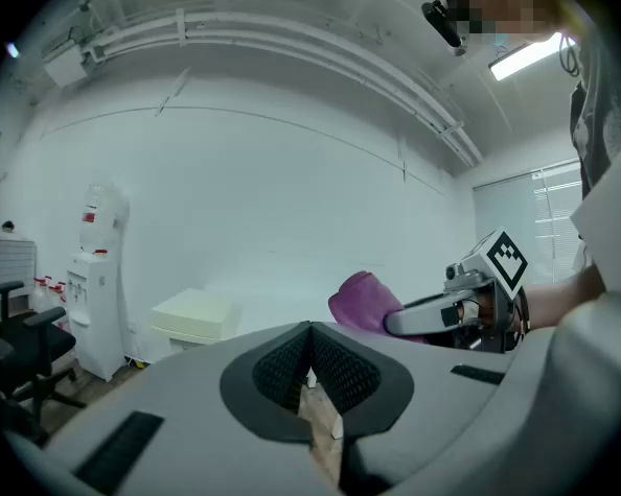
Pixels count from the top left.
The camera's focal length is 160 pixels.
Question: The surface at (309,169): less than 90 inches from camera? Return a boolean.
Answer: true

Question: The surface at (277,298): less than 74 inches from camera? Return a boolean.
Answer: true

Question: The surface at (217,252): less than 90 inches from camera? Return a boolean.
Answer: true

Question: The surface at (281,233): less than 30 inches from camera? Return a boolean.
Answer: false

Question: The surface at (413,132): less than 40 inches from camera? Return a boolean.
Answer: false

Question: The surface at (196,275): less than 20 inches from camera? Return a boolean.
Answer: false

